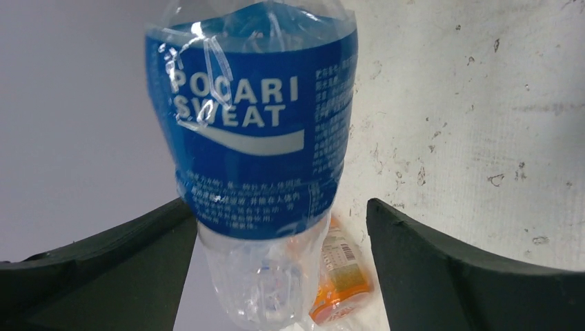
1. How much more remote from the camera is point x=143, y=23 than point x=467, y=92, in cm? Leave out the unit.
29.8
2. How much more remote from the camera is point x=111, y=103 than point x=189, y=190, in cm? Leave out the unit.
47.5
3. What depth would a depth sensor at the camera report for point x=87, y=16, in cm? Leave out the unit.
54.3
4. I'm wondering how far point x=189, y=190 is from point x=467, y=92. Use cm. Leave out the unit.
29.3
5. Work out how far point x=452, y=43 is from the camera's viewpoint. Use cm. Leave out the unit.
30.0
